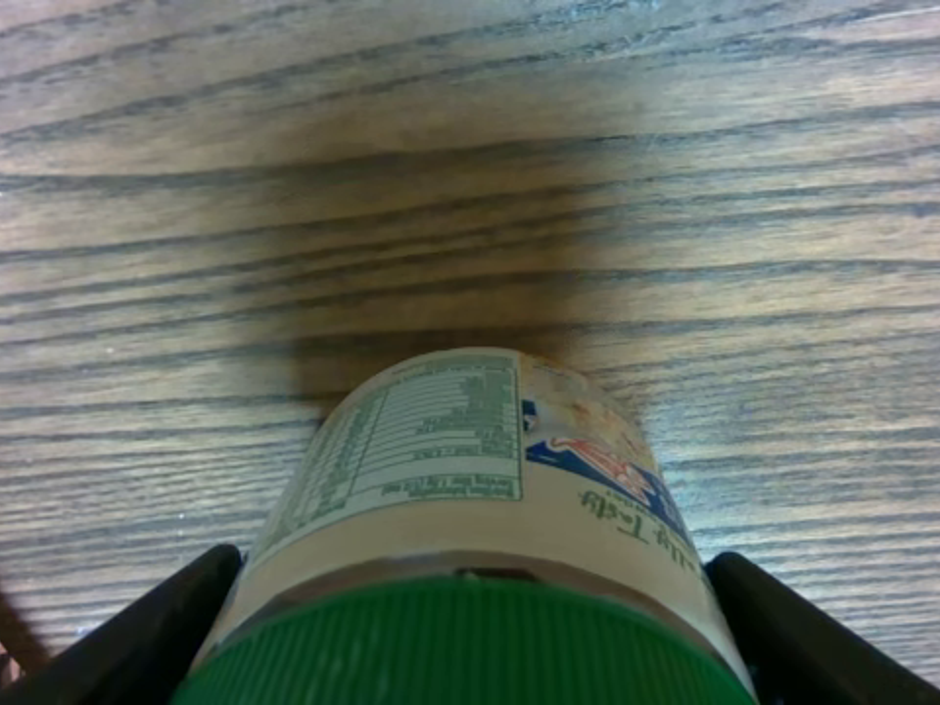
- At what distance from the camera does the green screw cap near (470, 647) appear (m)? Use a full sentence.
- The distance from the camera to the green screw cap near (470, 647) comes out to 0.06 m.
